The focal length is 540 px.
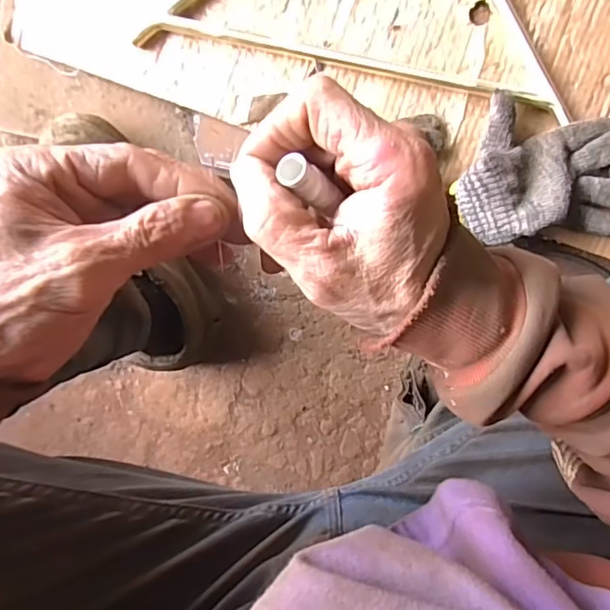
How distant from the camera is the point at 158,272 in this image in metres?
0.529

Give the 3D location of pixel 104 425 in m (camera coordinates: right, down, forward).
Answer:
(-0.234, 0.141, 0.683)

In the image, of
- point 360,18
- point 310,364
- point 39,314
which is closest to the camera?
point 39,314

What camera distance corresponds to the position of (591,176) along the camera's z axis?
52.8 cm

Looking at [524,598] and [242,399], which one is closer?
[524,598]

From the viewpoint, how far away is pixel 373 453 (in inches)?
25.31

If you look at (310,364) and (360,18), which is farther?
(310,364)

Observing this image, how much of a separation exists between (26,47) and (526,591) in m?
0.662

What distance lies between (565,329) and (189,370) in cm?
49.8

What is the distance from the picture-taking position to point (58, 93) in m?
0.597

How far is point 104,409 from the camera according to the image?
682mm

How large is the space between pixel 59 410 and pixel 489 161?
56.7cm

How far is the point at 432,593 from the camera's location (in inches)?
8.06

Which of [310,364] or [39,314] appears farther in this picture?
[310,364]

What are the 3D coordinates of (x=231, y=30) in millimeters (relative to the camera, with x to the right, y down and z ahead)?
(-73, -285, 556)

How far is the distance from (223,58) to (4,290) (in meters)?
0.437

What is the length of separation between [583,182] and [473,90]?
14.6cm

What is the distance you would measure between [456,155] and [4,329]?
0.461 metres

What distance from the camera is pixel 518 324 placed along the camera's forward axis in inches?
9.02

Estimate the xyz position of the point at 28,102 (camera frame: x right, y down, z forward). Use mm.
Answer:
(-291, -220, 601)

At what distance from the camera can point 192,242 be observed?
0.781 ft

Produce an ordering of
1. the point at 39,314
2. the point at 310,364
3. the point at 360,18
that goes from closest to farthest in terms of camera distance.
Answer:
the point at 39,314, the point at 360,18, the point at 310,364

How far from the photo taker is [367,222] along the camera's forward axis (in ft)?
0.681
